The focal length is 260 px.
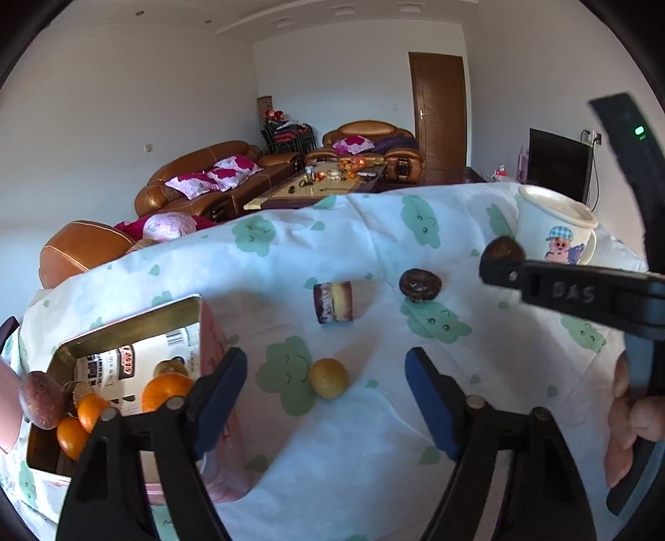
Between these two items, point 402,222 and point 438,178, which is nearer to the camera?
point 402,222

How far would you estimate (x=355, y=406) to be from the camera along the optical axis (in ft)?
0.493

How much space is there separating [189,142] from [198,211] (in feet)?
5.083

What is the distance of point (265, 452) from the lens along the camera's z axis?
0.129 metres

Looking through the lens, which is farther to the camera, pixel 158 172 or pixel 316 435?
pixel 158 172

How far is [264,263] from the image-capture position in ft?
0.760

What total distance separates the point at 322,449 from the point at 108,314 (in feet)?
0.820

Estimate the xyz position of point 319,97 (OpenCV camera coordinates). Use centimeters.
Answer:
(-9.0, -311.3, 339.3)

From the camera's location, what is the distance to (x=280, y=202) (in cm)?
151.4

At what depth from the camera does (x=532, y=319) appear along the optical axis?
0.178m

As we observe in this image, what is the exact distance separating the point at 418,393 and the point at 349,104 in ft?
14.599

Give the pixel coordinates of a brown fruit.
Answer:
(42, 399)

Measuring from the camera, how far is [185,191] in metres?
1.946

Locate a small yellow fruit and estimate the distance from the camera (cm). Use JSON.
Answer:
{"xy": [328, 377], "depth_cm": 15.0}

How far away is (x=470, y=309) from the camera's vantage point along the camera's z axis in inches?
7.97

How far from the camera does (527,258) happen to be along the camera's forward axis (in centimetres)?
19.8

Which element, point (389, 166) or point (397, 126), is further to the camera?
point (397, 126)

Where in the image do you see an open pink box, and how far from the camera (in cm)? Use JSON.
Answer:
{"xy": [125, 375], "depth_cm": 17.5}

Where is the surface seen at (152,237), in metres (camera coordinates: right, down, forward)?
(-0.872, -0.239, 1.053)

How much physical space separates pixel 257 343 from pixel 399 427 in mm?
130
